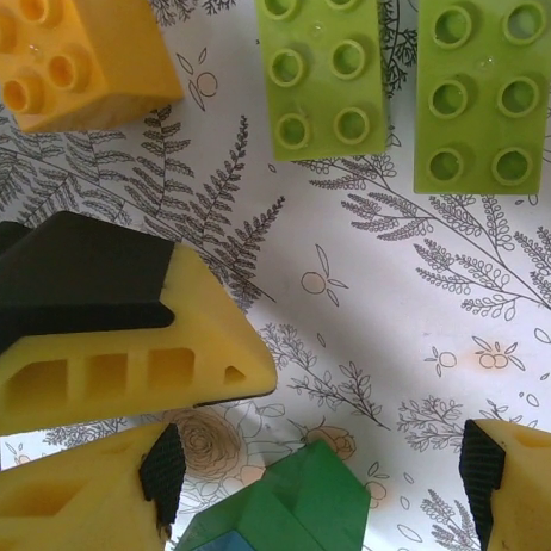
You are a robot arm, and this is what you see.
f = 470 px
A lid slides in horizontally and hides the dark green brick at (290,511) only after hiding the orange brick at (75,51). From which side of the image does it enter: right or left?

Left.

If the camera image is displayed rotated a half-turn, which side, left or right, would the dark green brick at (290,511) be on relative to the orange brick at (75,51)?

Left.

